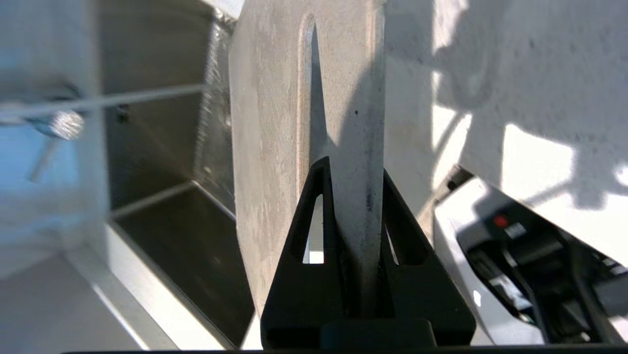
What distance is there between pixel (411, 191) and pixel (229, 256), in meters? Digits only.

0.565

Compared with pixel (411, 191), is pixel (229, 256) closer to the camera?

no

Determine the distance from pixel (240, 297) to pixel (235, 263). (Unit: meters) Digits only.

0.084

